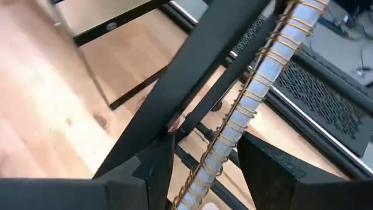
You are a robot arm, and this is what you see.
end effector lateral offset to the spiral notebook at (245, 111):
Right by 1.4cm
